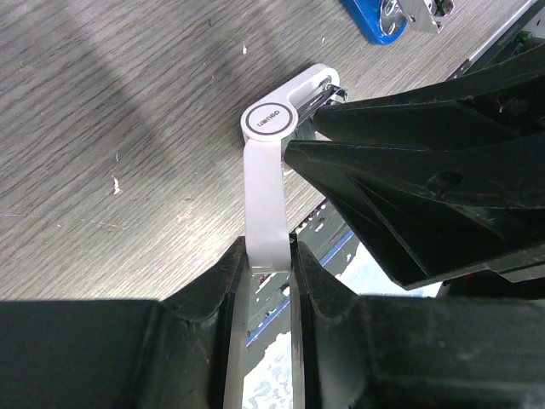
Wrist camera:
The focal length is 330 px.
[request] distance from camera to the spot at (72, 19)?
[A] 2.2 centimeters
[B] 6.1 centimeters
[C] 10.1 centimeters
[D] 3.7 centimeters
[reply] [C] 10.1 centimeters
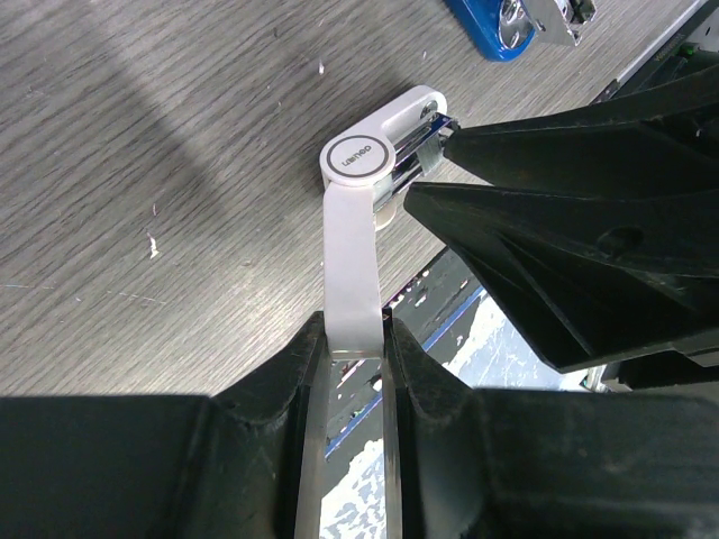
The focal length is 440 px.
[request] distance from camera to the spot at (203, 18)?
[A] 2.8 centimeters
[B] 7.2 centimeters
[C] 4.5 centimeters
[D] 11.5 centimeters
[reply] [D] 11.5 centimeters
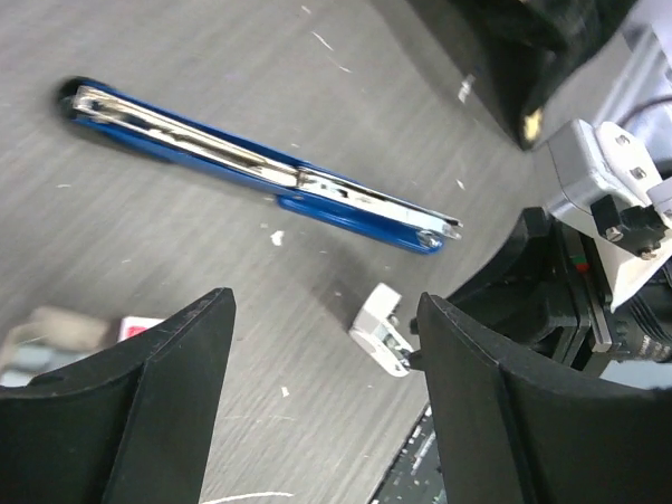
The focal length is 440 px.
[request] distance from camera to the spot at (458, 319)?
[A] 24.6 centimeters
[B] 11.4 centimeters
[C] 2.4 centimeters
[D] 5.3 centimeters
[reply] [B] 11.4 centimeters
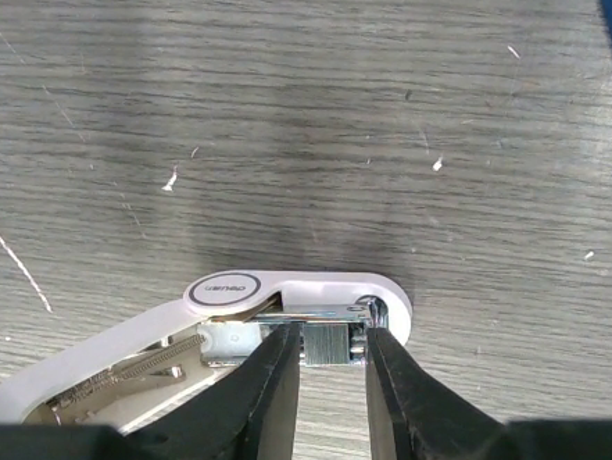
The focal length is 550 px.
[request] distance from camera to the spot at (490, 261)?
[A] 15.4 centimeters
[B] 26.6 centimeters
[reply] [A] 15.4 centimeters
